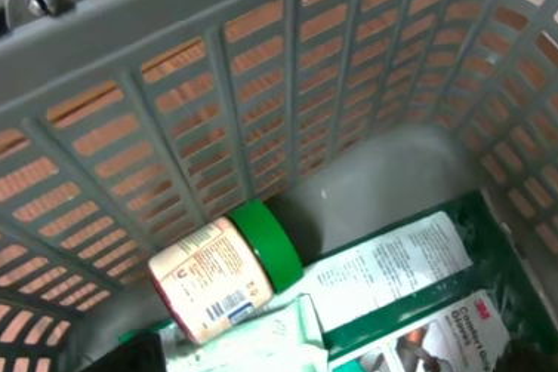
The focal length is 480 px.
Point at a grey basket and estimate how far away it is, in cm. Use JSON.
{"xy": [261, 49], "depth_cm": 21.1}
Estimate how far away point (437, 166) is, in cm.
41.3
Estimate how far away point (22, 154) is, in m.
0.173
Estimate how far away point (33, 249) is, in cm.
22.7
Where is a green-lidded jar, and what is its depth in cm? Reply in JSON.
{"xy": [221, 271], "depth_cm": 29.6}
